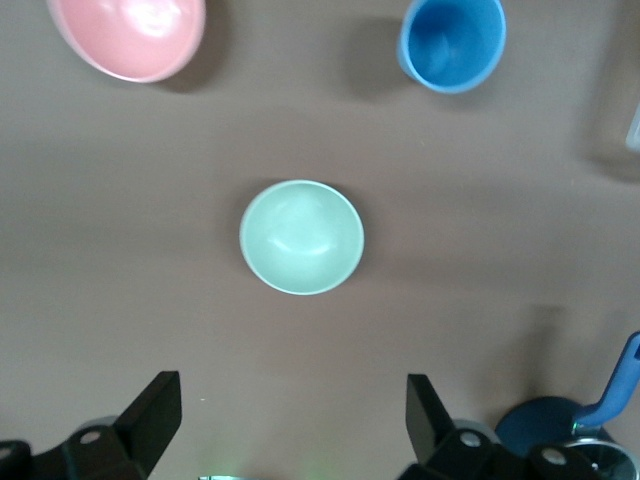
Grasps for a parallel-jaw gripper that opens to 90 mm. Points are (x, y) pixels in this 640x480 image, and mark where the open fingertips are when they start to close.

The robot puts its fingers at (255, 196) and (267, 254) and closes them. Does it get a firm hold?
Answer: No

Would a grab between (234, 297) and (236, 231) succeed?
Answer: No

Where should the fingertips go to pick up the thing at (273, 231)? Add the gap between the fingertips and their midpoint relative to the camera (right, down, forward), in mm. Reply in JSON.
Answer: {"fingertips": [[301, 299], [303, 233]], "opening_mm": 89, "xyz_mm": [-25, 32, 477]}

